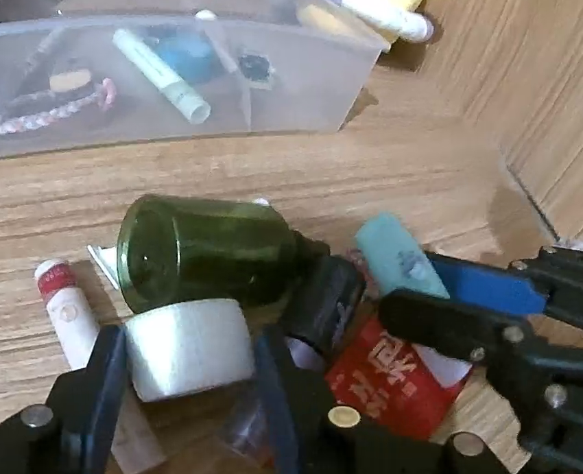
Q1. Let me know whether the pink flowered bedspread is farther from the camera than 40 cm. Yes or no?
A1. no pink flowered bedspread in view

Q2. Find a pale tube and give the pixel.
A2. column 165, row 76

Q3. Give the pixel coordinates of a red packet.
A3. column 385, row 385

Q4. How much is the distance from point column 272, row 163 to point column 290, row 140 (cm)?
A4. about 3.0 cm

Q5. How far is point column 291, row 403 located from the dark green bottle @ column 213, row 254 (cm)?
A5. about 6.0 cm

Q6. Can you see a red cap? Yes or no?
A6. yes

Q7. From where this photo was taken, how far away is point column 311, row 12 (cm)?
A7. about 29.3 cm

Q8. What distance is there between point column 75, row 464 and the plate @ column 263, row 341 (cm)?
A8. no plate in this image

